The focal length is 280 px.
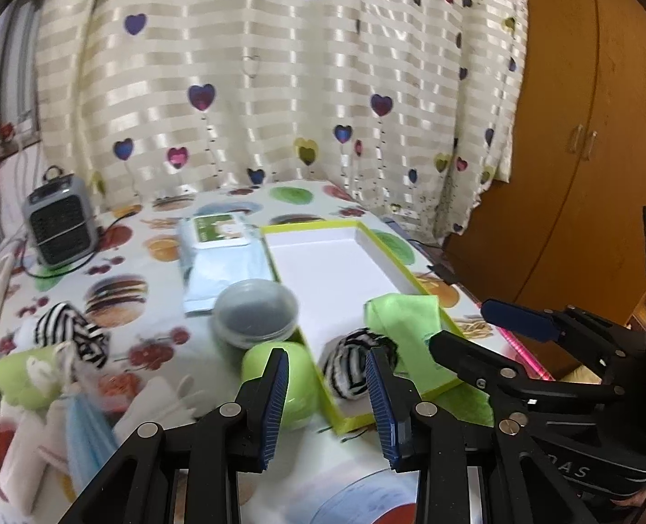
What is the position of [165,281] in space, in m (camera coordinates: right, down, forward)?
(-0.197, 0.021, 0.312)

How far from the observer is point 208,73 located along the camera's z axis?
45.6cm

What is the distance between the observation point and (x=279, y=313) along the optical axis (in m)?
0.216

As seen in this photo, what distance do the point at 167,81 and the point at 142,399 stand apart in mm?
575

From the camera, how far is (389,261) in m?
0.366

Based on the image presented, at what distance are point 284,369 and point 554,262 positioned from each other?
3.169 ft

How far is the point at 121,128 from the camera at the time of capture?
16.03 inches

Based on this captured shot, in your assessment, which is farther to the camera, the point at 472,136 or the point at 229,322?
the point at 472,136

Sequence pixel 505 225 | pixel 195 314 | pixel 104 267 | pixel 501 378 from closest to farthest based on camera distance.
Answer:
1. pixel 501 378
2. pixel 195 314
3. pixel 104 267
4. pixel 505 225

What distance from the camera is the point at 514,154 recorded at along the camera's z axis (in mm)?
758

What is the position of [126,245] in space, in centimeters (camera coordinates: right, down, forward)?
(-31.3, -3.3, 37.0)

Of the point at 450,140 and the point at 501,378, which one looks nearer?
the point at 501,378

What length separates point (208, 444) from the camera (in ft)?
0.189

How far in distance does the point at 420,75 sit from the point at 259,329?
78.8 cm

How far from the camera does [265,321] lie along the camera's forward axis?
0.207 metres

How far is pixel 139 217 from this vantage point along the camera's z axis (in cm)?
44.6

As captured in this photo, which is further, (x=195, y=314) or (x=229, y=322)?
(x=195, y=314)

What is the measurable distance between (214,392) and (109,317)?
164mm

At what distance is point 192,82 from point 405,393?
647 mm

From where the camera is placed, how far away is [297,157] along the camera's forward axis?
677mm

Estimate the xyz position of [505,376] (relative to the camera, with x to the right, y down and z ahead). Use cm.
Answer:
(7.6, 4.6, 9.1)

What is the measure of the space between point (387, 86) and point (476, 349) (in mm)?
737

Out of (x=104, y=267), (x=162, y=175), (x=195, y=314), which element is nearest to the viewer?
(x=195, y=314)
